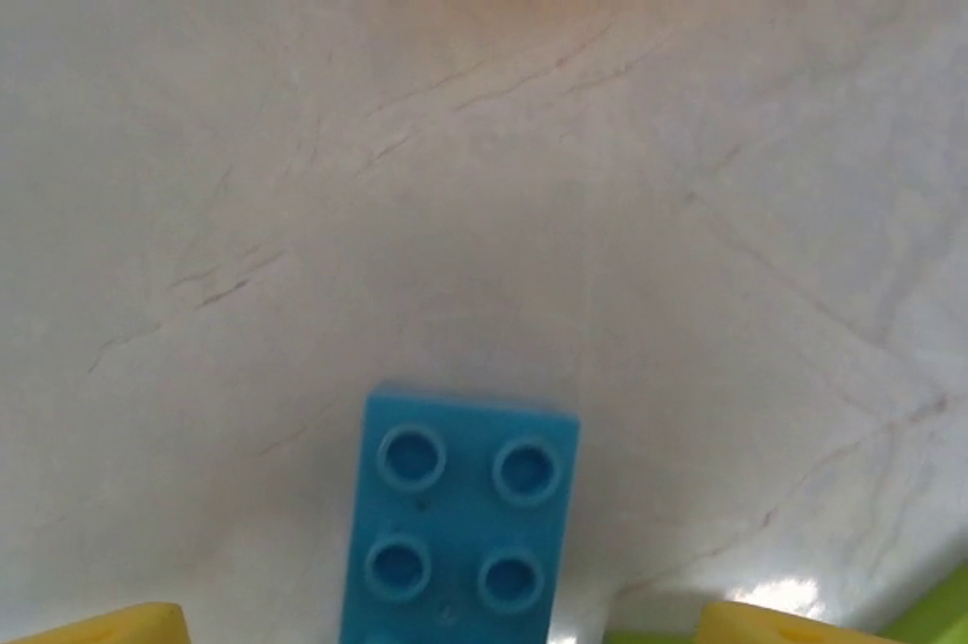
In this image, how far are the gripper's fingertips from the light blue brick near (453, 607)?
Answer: 0.2 in away.
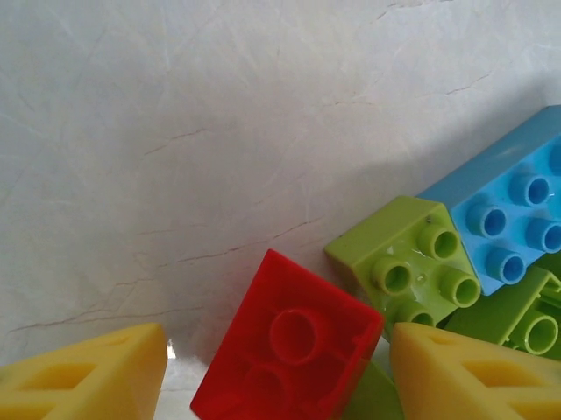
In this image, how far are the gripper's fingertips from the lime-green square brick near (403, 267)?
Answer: 1.5 in away.
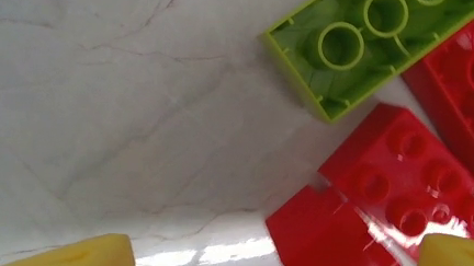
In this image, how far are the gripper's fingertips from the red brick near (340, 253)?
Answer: 1.1 in away.
